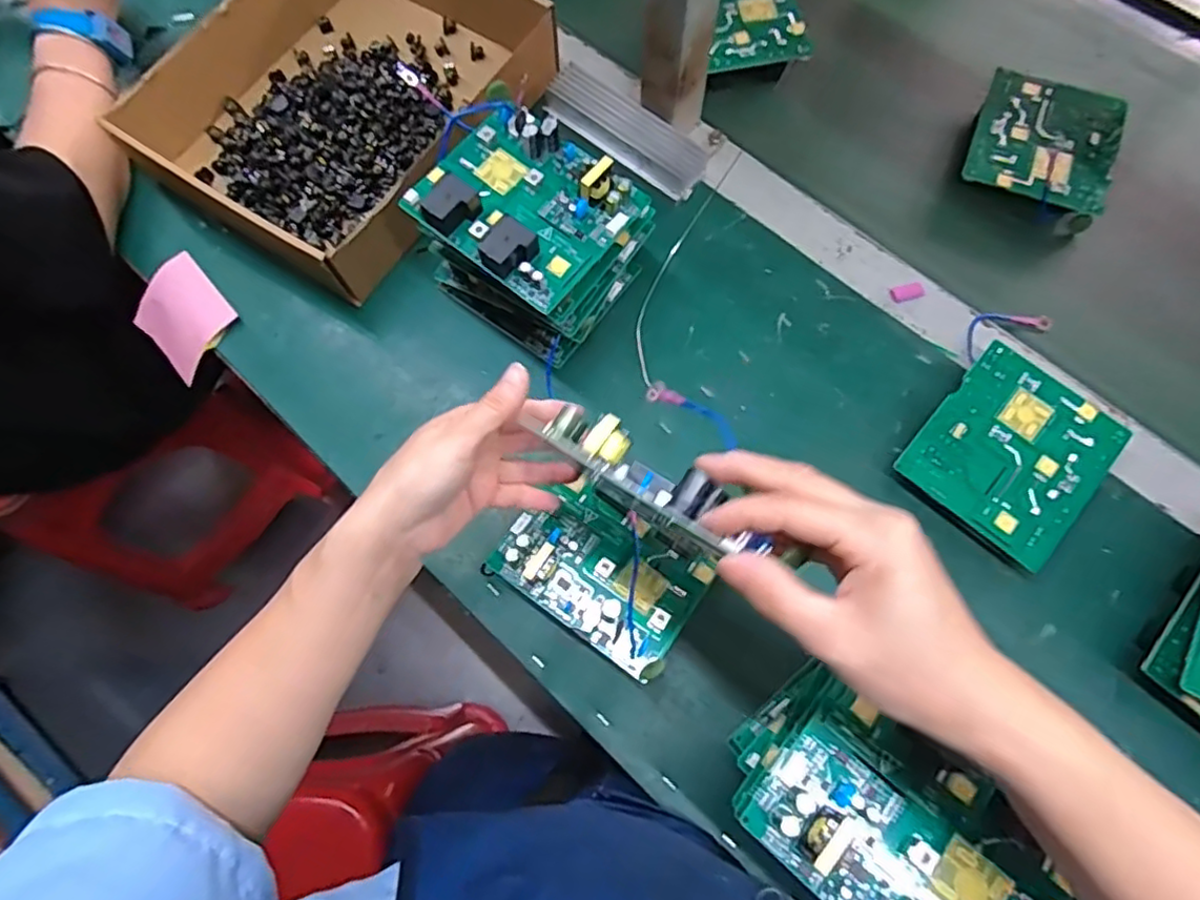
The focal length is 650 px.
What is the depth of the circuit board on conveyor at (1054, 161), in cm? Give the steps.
Edge pixels: (970, 135), (1111, 172)
True size ≈ 12.8 cm
Size in the image = √((1111 - 970)² + (172 - 135)²) = 146 px
Depth = focal length · true size / size in the image = 650 · 12.8 / 146 = 57.0 cm
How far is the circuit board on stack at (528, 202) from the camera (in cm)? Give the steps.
Edge pixels: (456, 143), (623, 267)
True size ≈ 14.0 cm
Size in the image = √((623 - 456)² + (267 - 143)²) = 208 px
Depth = focal length · true size / size in the image = 650 · 14.0 / 208 = 43.8 cm
